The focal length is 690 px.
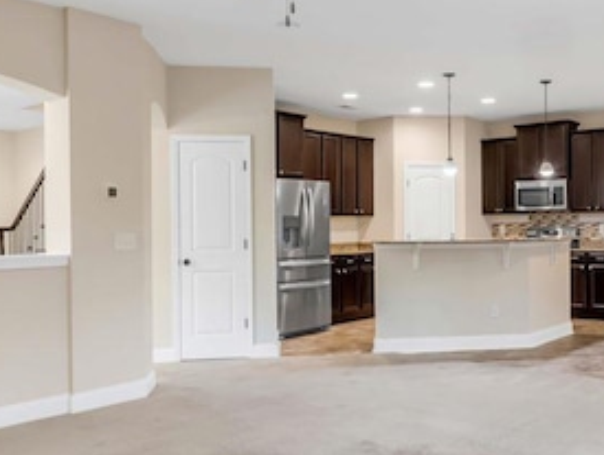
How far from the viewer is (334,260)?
882 cm

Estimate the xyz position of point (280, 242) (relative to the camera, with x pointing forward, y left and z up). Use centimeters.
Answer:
(781, 20, -17)

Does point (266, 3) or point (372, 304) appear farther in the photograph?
point (372, 304)

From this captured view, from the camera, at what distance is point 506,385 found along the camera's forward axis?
5214mm

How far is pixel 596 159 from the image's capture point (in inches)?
349

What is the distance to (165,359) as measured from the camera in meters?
6.69

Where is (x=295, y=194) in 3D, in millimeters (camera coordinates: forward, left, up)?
(7994, 36, 376)

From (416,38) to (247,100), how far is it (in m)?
1.85

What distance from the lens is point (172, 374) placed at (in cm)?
612

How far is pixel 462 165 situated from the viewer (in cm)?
965

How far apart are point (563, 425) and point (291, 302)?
165 inches

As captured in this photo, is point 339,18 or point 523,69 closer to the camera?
point 339,18

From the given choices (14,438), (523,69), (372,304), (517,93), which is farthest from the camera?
(372,304)

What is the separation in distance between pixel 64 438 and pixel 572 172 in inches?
284

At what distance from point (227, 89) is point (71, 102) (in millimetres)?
1948

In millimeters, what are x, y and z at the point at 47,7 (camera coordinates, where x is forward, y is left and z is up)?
(5040, 1710, 1508)

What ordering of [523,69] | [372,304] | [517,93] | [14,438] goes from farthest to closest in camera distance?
[372,304], [517,93], [523,69], [14,438]

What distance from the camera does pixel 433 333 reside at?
22.6 feet

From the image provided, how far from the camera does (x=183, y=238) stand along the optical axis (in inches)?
264

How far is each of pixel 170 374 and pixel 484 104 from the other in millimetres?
5162

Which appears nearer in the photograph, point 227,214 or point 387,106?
point 227,214

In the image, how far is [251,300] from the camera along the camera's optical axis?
6.75m

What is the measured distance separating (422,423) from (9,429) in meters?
2.62
